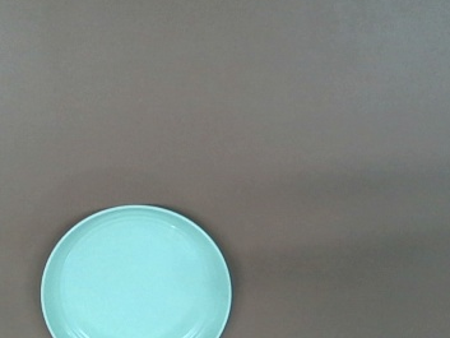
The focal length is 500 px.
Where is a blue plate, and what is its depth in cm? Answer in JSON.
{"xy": [137, 286], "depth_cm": 53.2}
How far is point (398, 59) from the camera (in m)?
0.485
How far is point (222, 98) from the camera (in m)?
0.490
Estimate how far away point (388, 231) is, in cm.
52.6
